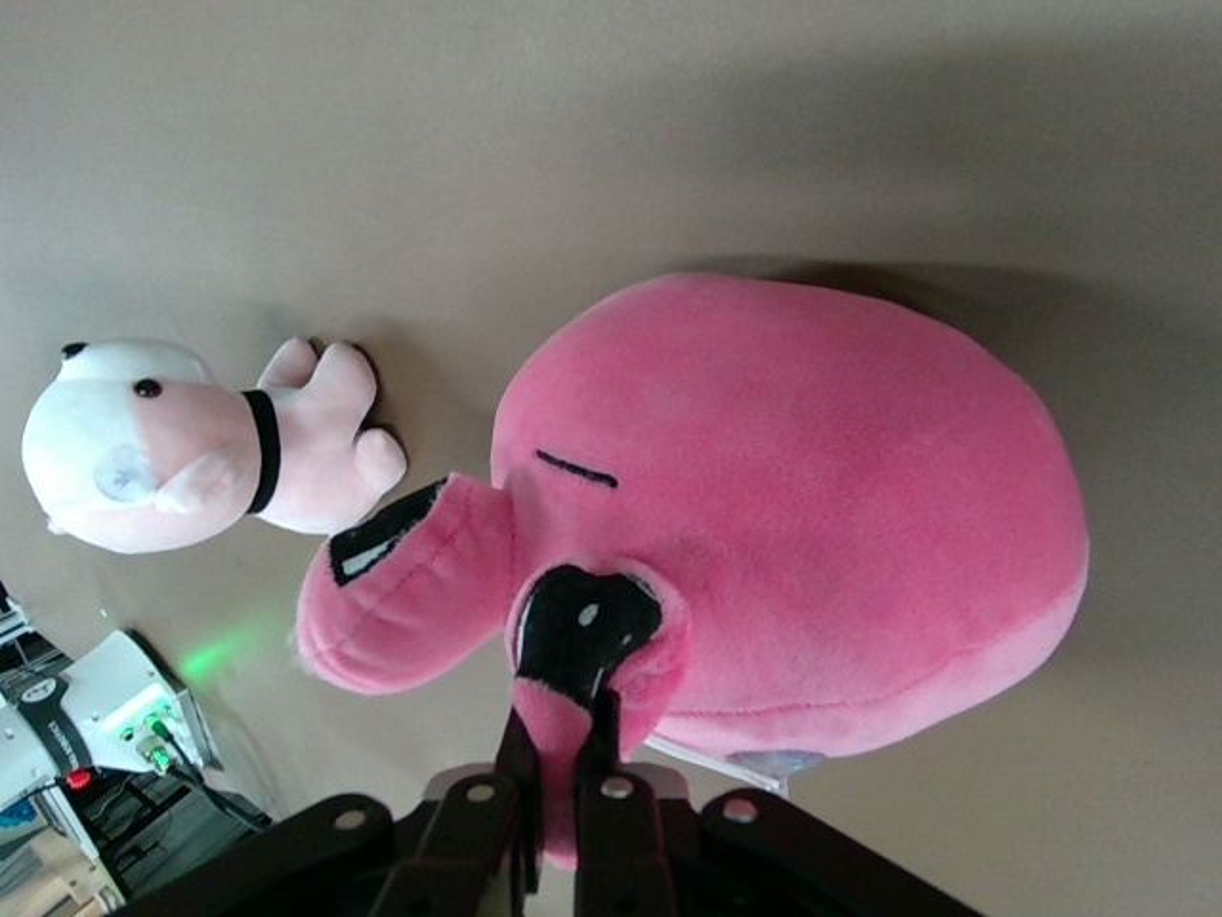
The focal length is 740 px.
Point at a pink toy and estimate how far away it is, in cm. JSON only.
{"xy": [778, 514], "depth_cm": 18.3}
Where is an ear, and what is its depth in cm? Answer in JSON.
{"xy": [210, 476], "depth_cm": 33.8}
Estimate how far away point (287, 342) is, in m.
0.468
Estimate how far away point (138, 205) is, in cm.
52.7
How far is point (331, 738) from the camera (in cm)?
76.7
